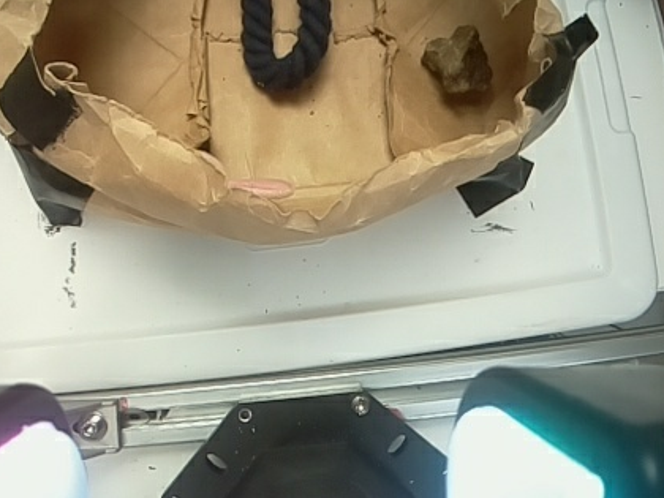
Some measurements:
distance from camera to the surface at column 557, row 152: 31.2 cm
depth of the surface at column 218, row 182: 16.1 cm
estimated depth of the surface at column 299, row 392: 28.3 cm
distance from camera to the surface at column 598, row 176: 31.4 cm
